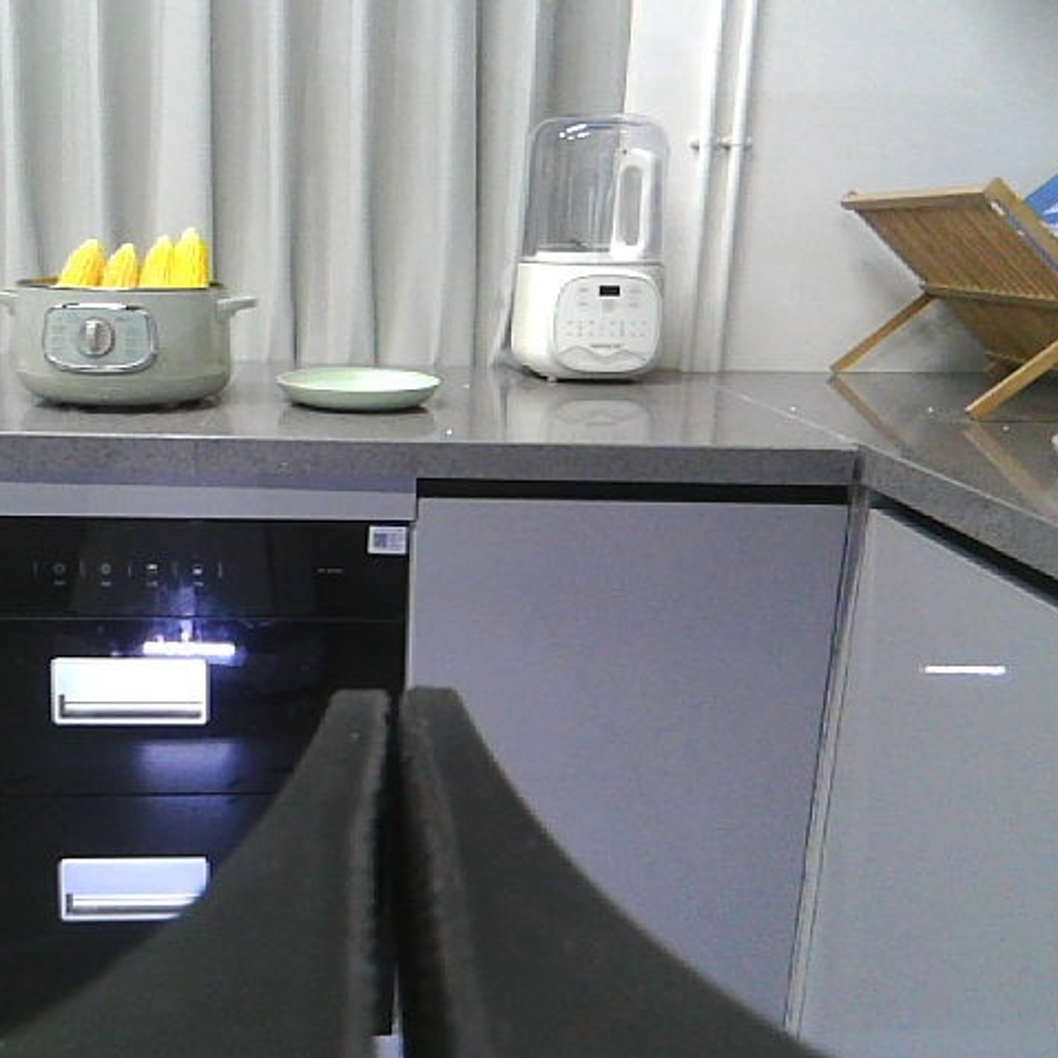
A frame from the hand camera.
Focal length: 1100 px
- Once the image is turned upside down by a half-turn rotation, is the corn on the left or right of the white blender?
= right
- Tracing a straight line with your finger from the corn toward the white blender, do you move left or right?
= right
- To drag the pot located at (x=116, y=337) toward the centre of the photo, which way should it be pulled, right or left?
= right
